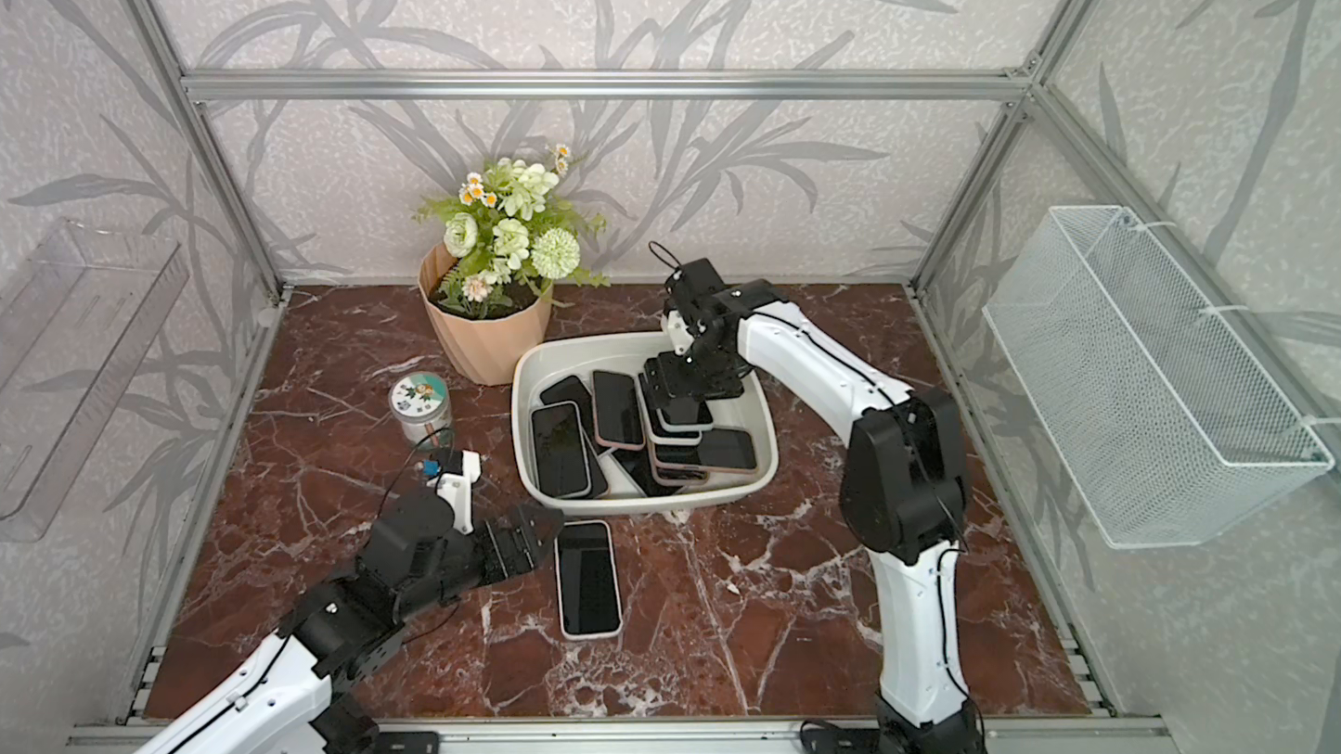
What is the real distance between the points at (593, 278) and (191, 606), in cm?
66.9
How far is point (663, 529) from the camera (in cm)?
93.4
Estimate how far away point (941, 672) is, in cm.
62.7
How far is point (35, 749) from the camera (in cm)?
72.7
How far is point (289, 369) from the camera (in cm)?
111.2
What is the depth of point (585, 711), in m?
0.79
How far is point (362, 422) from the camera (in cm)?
104.8
